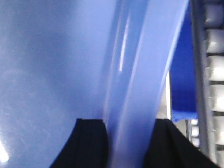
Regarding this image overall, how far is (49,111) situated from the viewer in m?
0.194

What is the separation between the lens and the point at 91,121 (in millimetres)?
107

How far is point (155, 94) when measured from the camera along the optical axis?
103mm

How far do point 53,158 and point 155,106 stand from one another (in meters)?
0.125

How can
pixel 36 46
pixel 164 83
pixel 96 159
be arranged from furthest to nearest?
pixel 36 46
pixel 164 83
pixel 96 159

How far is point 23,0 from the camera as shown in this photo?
188mm

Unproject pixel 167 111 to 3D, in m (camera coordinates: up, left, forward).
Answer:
(-0.030, -0.061, 0.272)

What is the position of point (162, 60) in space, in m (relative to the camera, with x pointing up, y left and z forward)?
(0.010, -0.021, 0.102)

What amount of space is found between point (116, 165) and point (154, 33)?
55 mm

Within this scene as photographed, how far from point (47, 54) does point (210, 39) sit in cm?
18.7

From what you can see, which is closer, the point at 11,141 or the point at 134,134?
the point at 134,134

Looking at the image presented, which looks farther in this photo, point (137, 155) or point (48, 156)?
point (48, 156)

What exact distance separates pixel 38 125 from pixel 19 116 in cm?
1.5

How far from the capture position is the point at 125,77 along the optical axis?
0.110 m

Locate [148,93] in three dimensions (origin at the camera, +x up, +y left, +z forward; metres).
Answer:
(-0.004, -0.015, 0.103)

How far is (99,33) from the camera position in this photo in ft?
0.628

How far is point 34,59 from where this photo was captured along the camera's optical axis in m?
0.190

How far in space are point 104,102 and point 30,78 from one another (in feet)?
0.192

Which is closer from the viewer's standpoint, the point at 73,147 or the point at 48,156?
the point at 73,147

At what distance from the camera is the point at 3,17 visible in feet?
0.614

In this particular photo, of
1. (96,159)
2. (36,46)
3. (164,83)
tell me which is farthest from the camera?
(36,46)

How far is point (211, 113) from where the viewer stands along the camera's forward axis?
0.930ft

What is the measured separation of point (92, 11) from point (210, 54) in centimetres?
16.6
